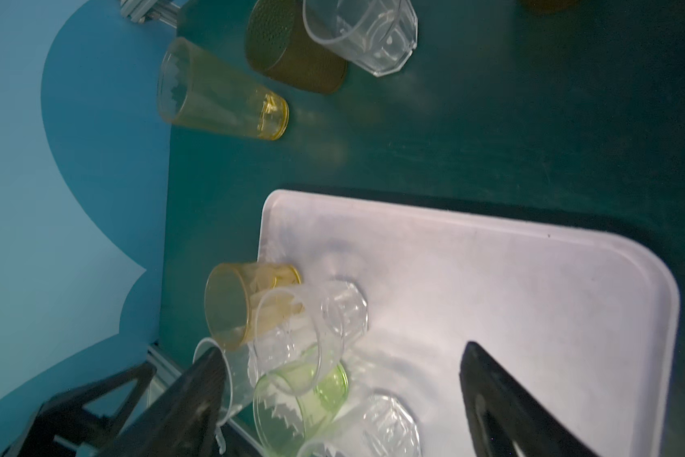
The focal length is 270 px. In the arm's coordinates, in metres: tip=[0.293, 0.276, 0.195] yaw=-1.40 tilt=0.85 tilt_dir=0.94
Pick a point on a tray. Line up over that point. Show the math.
Tray: pixel (565, 298)
Going straight down, the gripper lands at: (461, 283)
Error right in the image ~ 0.068 m
Error up in the image ~ -0.004 m
Image right, in the arm's axes = (cos(yaw), sin(yaw)) = (cos(-1.40), sin(-1.40)) = (0.170, -0.985)
Image up, in the arm's axes = (-sin(yaw), cos(yaw)) = (0.985, 0.170)
Move = error right * image right + error up * image up = 0.068 * (0.170, -0.985) + (-0.004) * (0.985, 0.170) = (0.008, -0.068) m
Goal = tip + move = (0.293, 0.276) + (0.008, -0.068) = (0.301, 0.208) m
Length of the move = sqrt(0.008**2 + (-0.068)**2) = 0.068 m
Lined up already (within 0.02 m)? 0.068 >= 0.02, so no
